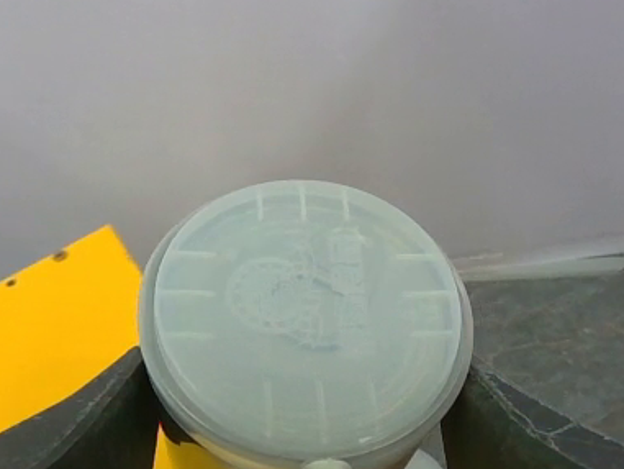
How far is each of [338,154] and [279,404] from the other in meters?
0.537

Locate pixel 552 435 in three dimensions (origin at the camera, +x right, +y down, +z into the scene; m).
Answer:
(0.035, 0.029, 0.090)

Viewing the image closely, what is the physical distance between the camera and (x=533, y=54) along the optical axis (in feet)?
1.824

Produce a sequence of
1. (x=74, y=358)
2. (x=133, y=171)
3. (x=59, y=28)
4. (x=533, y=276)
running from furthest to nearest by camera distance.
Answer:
(x=533, y=276) > (x=133, y=171) > (x=59, y=28) > (x=74, y=358)

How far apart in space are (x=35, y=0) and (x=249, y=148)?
217 mm

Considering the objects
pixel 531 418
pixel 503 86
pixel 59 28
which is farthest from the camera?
pixel 503 86

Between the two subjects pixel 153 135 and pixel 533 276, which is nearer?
pixel 153 135

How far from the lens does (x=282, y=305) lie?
0.396 feet

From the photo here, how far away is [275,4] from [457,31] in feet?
0.490

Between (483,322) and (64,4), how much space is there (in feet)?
1.723

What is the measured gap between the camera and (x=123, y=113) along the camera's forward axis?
597 millimetres

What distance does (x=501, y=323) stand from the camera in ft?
2.370

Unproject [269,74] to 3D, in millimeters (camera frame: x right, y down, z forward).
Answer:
(-37, -136, 565)

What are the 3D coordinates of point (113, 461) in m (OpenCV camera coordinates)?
(-0.033, 0.037, 0.102)

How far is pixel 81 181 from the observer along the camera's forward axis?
2.175ft

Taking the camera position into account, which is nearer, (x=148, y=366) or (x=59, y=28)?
(x=148, y=366)

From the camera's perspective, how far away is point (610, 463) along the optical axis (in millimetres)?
79

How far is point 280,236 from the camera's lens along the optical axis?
130mm

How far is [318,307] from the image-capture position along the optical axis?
12.1 cm

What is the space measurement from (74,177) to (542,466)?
2.117ft

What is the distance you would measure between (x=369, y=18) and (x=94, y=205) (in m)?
0.353

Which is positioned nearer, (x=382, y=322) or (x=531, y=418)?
(x=531, y=418)

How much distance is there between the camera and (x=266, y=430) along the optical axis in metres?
0.108
